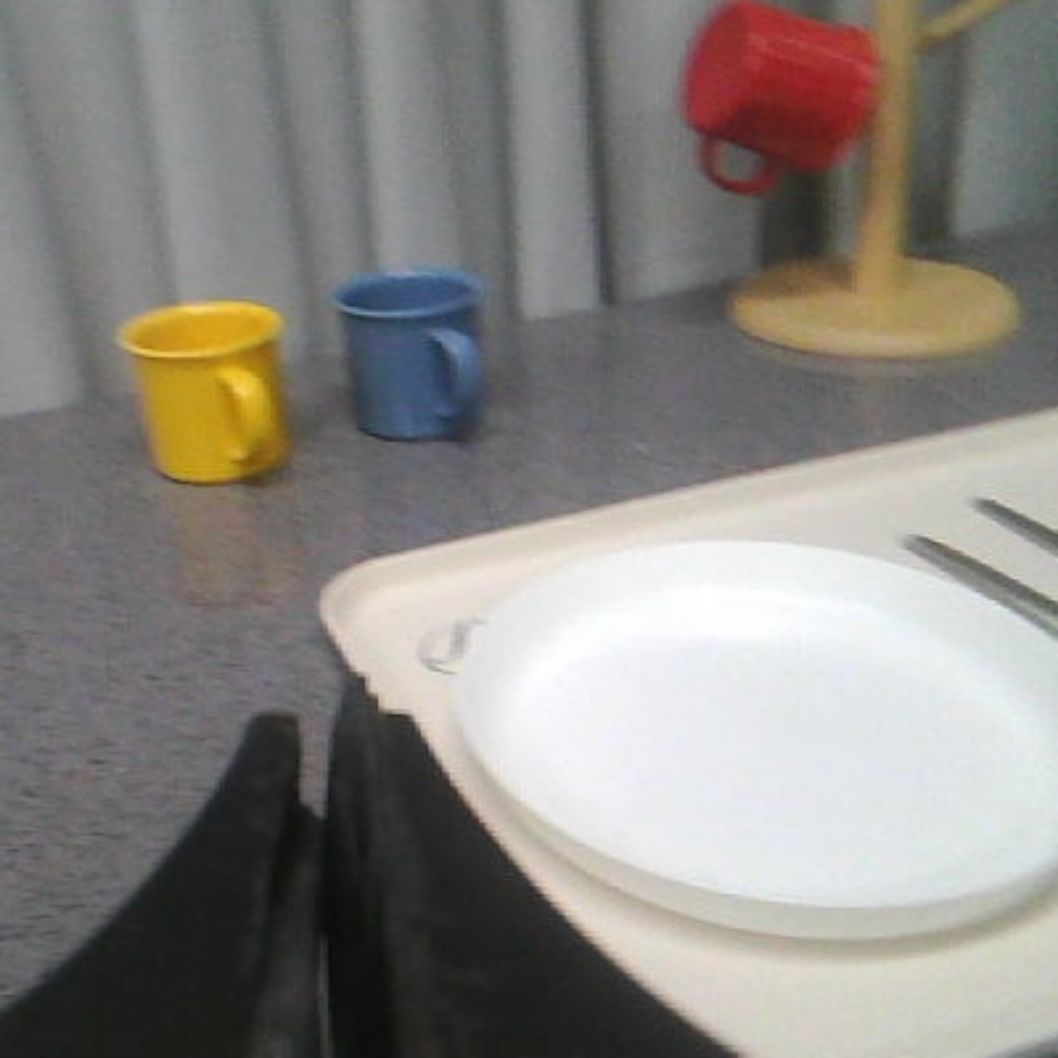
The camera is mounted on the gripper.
Query: Does the yellow mug near (215, 416) surpass 0.04 m in width?
Result: yes
Query: Give me the range from the camera to the round white plate. Use m.
Result: 0.395 m
Query: How far off is the blue mug near (408, 318) from whoever took this picture in m?
Result: 0.607 m
